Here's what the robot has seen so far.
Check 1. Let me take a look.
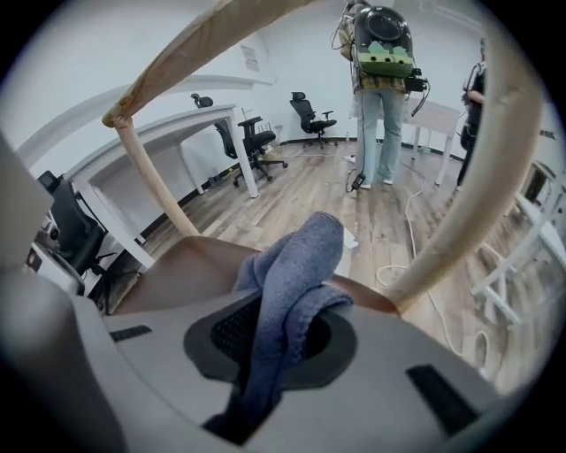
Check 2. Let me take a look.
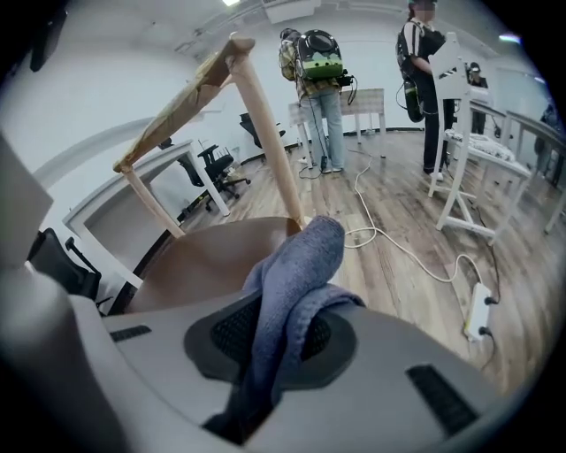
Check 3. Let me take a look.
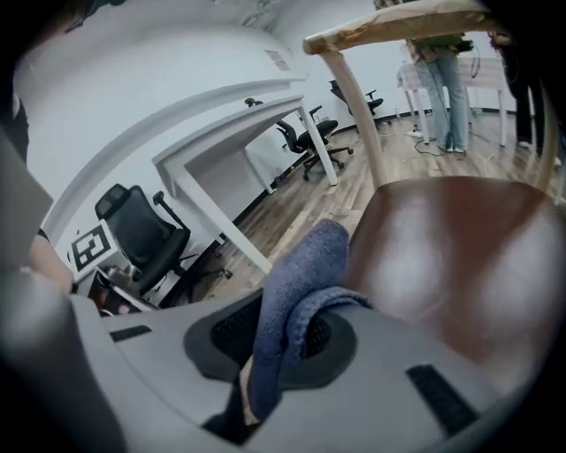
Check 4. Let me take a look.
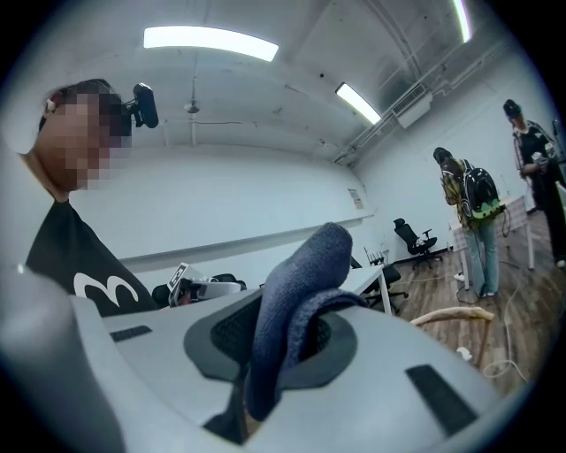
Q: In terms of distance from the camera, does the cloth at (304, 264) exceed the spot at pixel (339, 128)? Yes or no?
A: no
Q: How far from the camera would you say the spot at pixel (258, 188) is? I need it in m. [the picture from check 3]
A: 1.71 metres
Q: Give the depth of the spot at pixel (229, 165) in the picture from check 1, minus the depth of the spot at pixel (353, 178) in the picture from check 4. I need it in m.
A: -1.31 metres
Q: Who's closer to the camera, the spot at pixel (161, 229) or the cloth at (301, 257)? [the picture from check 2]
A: the cloth at (301, 257)
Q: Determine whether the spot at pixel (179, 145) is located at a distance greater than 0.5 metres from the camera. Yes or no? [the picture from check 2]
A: yes
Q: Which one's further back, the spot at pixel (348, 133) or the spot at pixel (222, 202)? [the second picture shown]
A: the spot at pixel (348, 133)
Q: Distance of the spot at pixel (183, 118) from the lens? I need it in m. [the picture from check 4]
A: 1.24 metres
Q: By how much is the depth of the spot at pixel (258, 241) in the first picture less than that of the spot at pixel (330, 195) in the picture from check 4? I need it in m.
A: 1.75 metres
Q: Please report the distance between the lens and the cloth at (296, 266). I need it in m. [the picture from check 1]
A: 0.08 metres
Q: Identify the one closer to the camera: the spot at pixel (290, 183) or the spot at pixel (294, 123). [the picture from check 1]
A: the spot at pixel (290, 183)
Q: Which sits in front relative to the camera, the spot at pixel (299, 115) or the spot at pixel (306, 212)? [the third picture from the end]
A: the spot at pixel (306, 212)
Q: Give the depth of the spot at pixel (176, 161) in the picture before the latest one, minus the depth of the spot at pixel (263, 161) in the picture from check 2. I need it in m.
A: -2.32 metres
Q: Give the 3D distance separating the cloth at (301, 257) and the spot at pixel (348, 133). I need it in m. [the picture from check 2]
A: 3.49 metres
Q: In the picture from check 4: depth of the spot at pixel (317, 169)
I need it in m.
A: 2.64 metres
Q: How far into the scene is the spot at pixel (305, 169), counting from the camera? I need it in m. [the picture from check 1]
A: 1.48 metres
